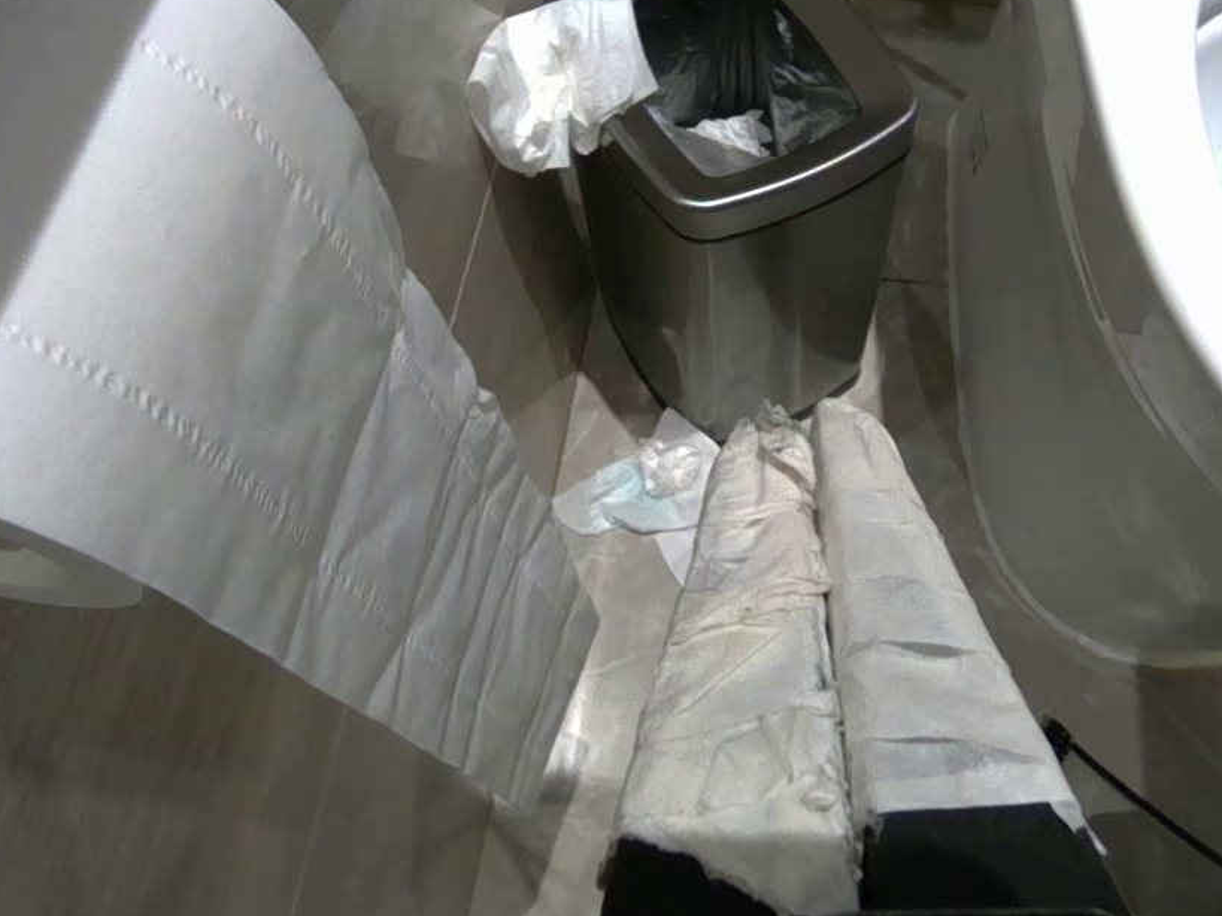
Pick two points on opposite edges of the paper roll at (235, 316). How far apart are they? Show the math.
Physical span ~ 9.6 cm
Endpoints: (118, 586), (335, 90)
Apparent span = sqrt((335 - 118)**2 + (586 - 90)**2) = 541 px
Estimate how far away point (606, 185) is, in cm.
59.9
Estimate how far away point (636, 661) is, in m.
0.74
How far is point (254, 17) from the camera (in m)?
0.16
